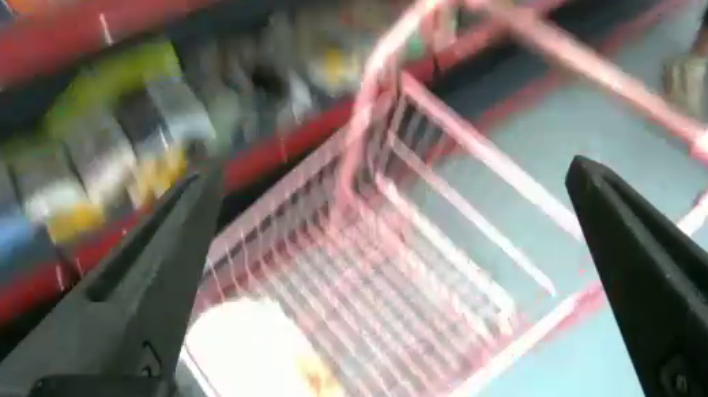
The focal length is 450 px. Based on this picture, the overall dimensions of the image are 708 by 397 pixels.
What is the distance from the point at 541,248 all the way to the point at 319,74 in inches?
34.14

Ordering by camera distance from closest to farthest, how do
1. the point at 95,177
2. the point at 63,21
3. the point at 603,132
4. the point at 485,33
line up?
the point at 63,21 → the point at 95,177 → the point at 485,33 → the point at 603,132

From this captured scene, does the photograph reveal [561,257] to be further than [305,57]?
Yes

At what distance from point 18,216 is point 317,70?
0.655 meters

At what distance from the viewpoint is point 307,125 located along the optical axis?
961 millimetres

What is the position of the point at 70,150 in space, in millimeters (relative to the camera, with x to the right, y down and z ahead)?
(-569, -97, 891)

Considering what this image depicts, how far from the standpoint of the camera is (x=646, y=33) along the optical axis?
1.755 meters

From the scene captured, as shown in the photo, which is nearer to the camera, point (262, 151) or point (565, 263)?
point (262, 151)

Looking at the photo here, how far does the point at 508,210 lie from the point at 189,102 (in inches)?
39.68

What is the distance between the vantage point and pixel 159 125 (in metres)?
0.841

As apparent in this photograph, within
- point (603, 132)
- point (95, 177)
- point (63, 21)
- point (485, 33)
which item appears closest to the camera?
point (63, 21)

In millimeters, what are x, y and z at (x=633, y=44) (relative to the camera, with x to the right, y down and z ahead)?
(1108, -613, 1729)

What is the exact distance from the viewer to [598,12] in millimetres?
1614

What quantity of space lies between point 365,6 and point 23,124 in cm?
81.0

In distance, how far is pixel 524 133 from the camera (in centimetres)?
154.0

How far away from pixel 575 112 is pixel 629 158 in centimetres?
24.0

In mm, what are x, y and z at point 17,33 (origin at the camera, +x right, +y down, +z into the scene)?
(-389, -191, 509)

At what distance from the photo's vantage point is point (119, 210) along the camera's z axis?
2.869 feet

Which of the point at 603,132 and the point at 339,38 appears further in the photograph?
the point at 603,132

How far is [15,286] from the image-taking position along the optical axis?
815 millimetres

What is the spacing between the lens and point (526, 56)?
1.536 metres

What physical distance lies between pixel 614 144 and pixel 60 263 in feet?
5.373

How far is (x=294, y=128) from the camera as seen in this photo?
954 millimetres
